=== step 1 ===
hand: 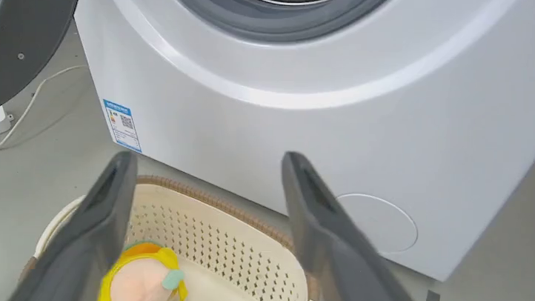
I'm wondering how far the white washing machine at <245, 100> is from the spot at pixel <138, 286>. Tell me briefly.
Roughly 261 millimetres.

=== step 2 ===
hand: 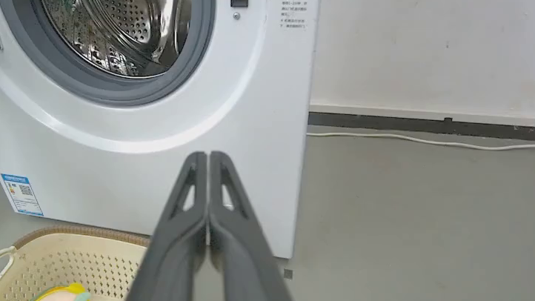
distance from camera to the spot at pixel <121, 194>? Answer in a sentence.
It's about 646 millimetres away.

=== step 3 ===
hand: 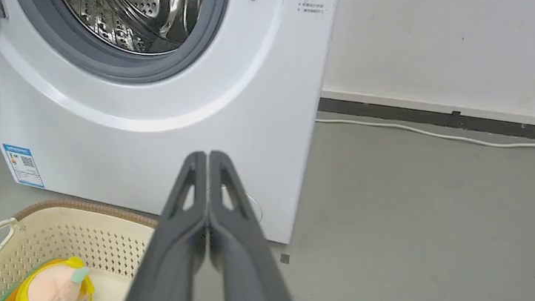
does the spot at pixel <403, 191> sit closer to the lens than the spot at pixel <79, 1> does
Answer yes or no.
no

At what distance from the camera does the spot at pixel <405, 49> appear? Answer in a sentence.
The depth is 990 millimetres.

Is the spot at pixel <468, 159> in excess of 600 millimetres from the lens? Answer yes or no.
yes

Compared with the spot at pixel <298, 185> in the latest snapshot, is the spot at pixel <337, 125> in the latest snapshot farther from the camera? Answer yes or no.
yes

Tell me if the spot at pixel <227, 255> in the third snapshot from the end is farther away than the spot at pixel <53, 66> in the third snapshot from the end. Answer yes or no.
no

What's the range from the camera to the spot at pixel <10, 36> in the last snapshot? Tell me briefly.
About 526 millimetres from the camera.

